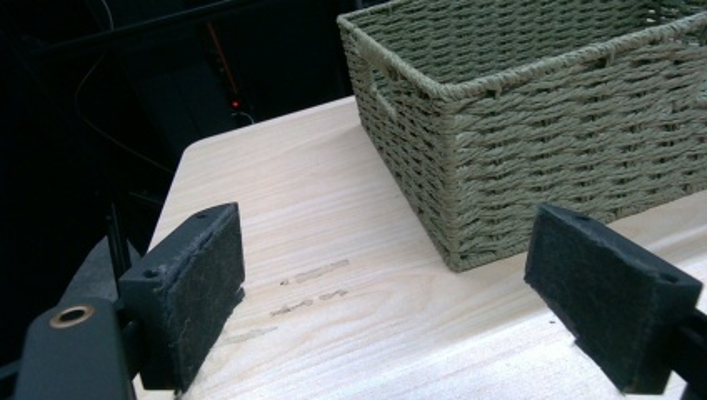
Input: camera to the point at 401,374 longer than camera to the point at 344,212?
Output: Nope.
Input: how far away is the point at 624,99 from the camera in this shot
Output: 19.5 cm.
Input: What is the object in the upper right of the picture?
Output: It is a green woven basket.
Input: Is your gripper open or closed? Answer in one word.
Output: Open
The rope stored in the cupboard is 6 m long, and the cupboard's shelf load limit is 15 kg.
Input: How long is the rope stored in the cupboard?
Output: The rope in the cupboard is 6 m long.
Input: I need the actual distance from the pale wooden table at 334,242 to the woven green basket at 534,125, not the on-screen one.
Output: 16.2 cm.
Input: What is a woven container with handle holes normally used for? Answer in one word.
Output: Storage
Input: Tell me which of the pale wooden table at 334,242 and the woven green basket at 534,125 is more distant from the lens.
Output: The pale wooden table.
